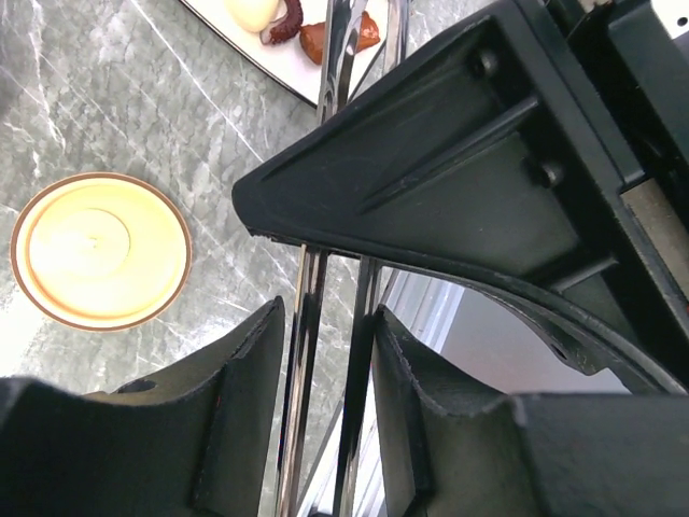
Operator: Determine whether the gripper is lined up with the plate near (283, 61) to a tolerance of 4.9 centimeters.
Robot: No
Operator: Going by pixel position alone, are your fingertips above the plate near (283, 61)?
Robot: No
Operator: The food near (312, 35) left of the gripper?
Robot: Yes
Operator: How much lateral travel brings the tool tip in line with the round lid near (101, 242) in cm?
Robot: left 16.5
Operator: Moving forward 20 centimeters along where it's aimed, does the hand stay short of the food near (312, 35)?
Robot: Yes
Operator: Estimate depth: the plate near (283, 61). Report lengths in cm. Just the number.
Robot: 36.2
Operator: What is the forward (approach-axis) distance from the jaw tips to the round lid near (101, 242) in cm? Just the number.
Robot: 11.3
